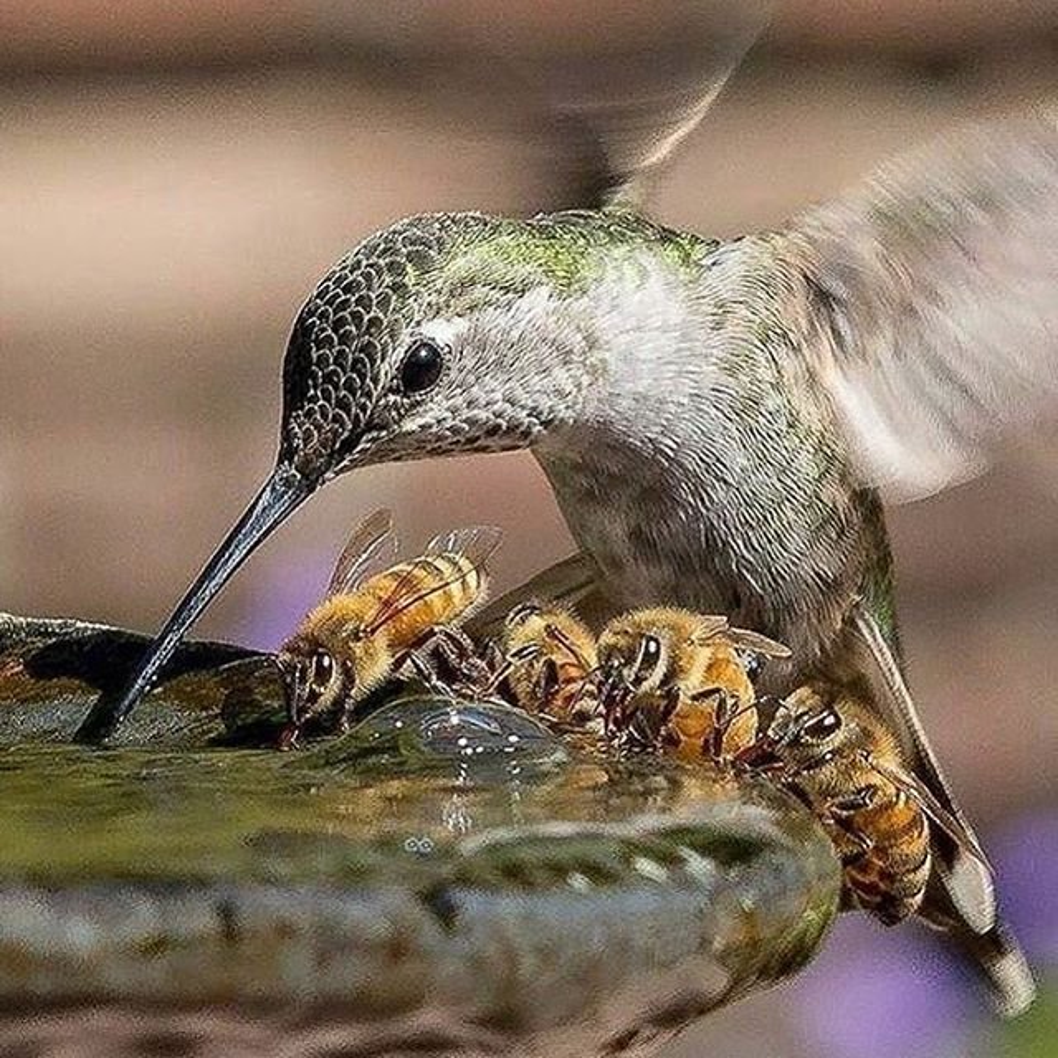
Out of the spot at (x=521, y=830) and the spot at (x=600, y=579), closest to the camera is the spot at (x=521, y=830).
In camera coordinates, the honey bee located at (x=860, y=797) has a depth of 8.5 inches.
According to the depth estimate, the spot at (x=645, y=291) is 9.6 inches from the camera.
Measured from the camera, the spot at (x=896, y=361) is 9.6 inches away.
